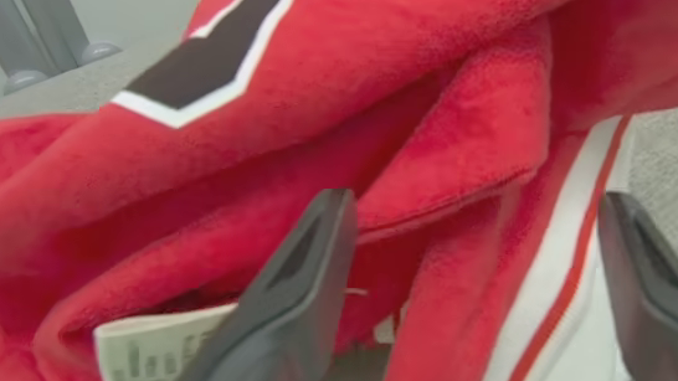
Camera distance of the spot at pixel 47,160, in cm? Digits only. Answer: 12.6
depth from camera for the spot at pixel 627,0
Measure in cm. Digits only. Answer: 10.1
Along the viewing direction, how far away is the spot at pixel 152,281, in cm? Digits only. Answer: 13.2
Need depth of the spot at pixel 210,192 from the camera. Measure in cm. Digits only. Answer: 12.6
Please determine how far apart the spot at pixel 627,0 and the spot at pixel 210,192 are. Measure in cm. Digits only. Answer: 8.7
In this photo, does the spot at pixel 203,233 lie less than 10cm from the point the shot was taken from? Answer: No.
